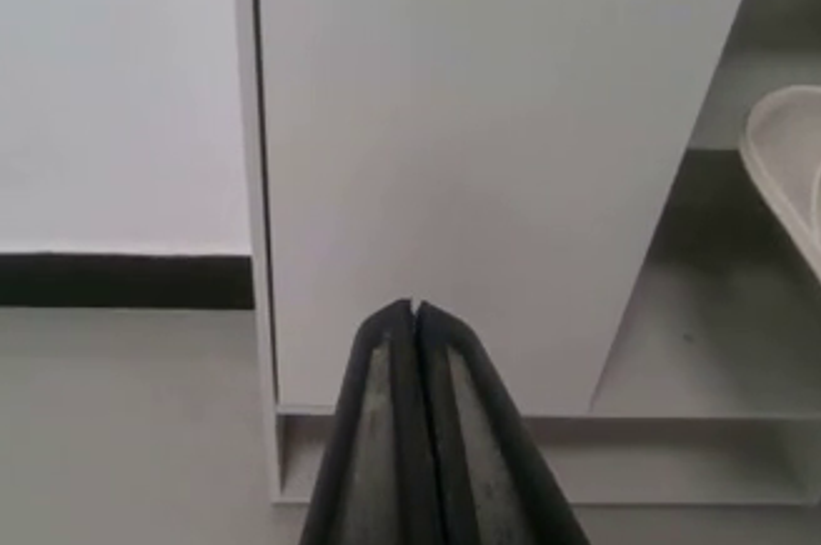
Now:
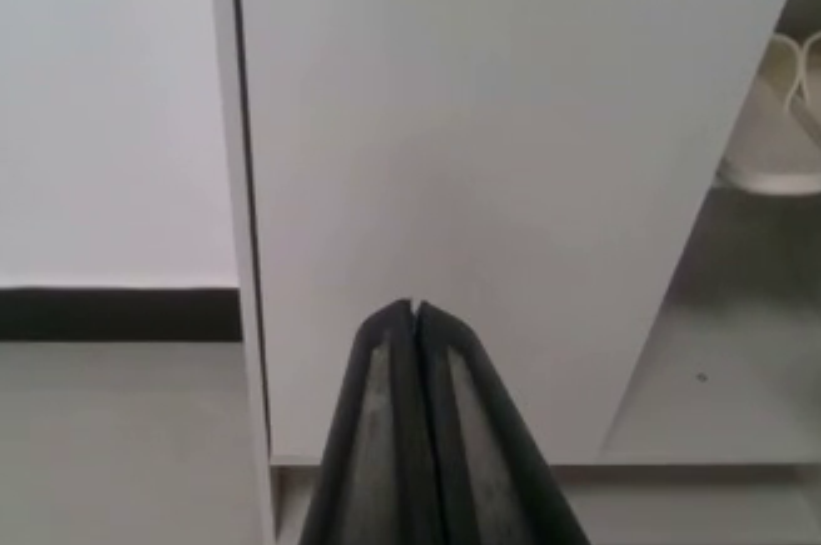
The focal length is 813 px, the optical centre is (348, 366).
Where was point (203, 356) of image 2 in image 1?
[215, 324]
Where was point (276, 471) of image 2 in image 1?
[283, 420]
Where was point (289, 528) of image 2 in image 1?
[294, 481]
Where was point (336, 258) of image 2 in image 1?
[344, 207]
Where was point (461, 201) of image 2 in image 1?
[461, 152]
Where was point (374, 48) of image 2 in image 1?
[382, 5]
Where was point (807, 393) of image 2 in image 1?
[788, 354]
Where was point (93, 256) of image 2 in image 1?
[108, 222]
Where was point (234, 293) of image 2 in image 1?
[245, 262]
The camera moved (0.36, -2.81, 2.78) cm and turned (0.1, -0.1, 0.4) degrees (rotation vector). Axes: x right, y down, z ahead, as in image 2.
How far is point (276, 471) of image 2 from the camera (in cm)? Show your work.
Match in image 1: (283, 420)
Lens distortion: small
Corrected for the turn = (283, 420) rotated by (-0.1, 0.1, -0.4) degrees = (285, 422)
Shift in y = 422 − 471 = -49 px
Pixels from centre = 422 − 366 = 56 px
Depth = (focal length × move down − pixels from centre × move ahead) / shift = (813 × (-2.81) − 56 × 2.78) / (-49) = (-2284.53 − 155.68) / (-49) = -2440.21 / (-49) = 49.8 cm
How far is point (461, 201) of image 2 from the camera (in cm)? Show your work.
Match in image 1: (461, 152)
Lens distortion: small
Corrected for the turn = (461, 152) rotated by (-0.1, 0.1, -0.4) degrees = (461, 153)
Shift in y = 153 − 201 = -48 px
Pixels from centre = 153 − 366 = -213 px
Depth = (focal length × move down − pixels from centre × move ahead) / shift = (813 × (-2.81) − (-213) × 2.78) / (-48) = (-2284.53 − (-592.14)) / (-48) = -1692.39 / (-48) = 35.3 cm
